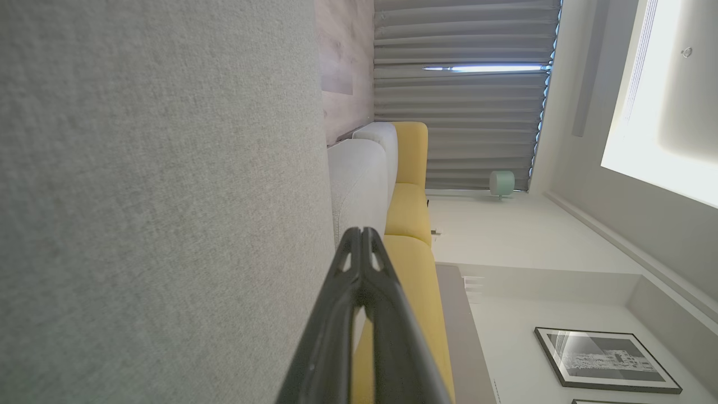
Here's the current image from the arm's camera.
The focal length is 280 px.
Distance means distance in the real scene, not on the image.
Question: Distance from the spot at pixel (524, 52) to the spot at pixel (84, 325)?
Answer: That's roughly 4.02m.

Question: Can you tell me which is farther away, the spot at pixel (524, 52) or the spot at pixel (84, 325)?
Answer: The spot at pixel (524, 52) is deeper.

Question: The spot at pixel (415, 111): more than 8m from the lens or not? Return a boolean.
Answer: false

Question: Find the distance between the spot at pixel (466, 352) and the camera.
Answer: Close to 1.28m.

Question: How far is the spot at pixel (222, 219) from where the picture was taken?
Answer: Its depth is about 0.16m.

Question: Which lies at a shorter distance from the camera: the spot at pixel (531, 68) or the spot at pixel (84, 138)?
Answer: The nearer one is the spot at pixel (84, 138).

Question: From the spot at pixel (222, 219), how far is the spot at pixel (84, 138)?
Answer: It's about 0.08m.

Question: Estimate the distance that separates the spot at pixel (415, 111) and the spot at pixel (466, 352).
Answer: It's about 2.93m.

